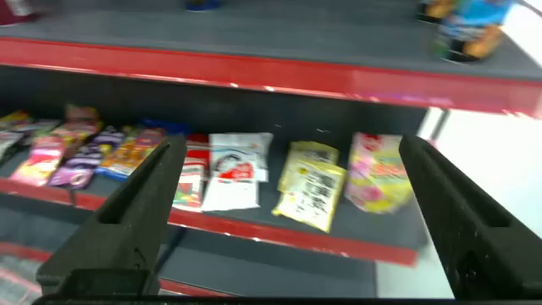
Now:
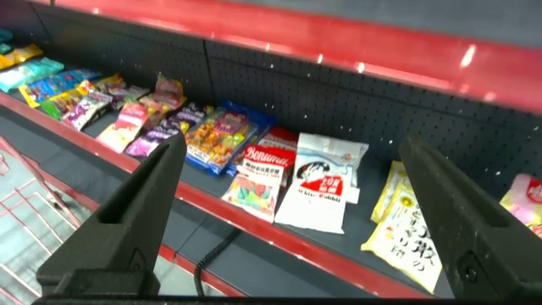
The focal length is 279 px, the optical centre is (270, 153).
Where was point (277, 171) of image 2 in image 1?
[196, 169]
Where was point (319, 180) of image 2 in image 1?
[233, 169]
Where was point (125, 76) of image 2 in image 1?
[30, 110]
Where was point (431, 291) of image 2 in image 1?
[326, 230]
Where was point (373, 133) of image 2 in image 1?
[270, 122]
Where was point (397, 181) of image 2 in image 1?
[295, 157]
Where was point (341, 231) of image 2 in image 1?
[257, 205]
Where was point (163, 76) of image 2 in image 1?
[74, 105]
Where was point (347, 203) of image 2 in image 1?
[259, 183]
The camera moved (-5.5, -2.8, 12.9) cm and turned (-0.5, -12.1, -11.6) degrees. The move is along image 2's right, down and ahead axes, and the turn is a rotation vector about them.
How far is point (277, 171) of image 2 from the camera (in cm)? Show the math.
In image 1: (196, 169)
Lens distortion: small
Corrected for the turn = (196, 169) rotated by (0.5, 12.1, 11.6) degrees = (255, 157)
Shift in x = 255 - 277 = -22 px
Pixels from centre = 255 - 270 = -15 px
Depth = (focal length · move right - pixels from centre · move ahead) / shift = (279 · (-5.5) - (-15) · 12.9) / (-22) = (-1534.5 - (-193.5)) / (-22) = -1341 / (-22) = 61.0 cm
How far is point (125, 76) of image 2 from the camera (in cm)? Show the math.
In image 1: (30, 110)
Lens distortion: small
Corrected for the turn = (30, 110) rotated by (0.5, 12.1, 11.6) degrees = (129, 78)
Shift in x = 129 - 125 = 4 px, too small to triangulate
Depth by eye ≈ 102.6 cm
